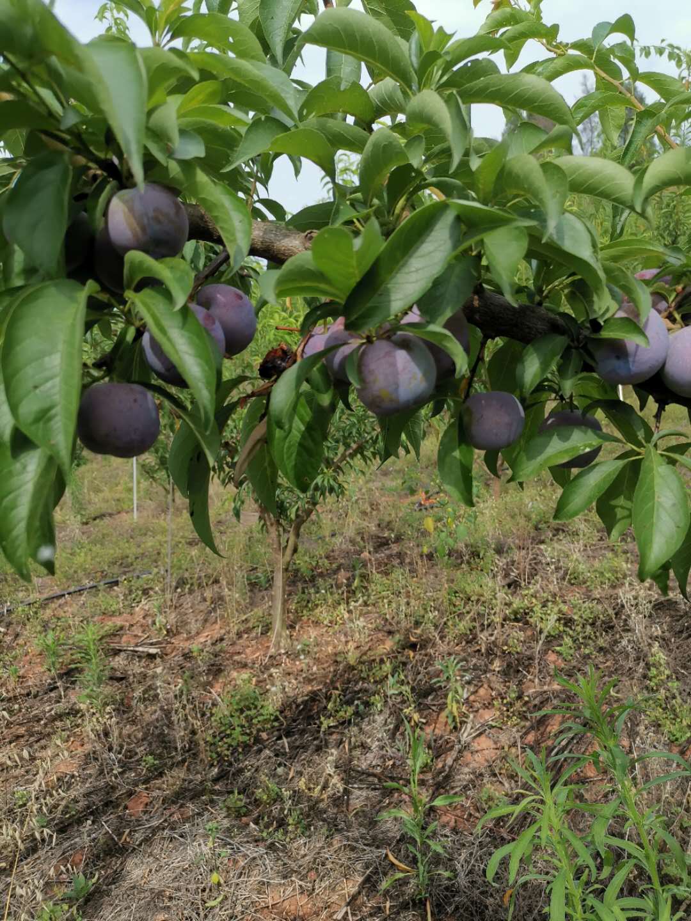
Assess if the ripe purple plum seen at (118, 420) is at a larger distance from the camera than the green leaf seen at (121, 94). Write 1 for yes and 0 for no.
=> 1
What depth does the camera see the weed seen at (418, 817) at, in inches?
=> Approx. 75.0 in
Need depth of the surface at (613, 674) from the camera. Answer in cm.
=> Approx. 253.0 cm
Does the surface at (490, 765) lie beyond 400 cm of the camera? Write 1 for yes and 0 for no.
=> 0
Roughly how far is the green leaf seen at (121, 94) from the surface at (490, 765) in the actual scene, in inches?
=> Approx. 79.8 in
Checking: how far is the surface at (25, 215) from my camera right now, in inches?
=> Approx. 20.7 in
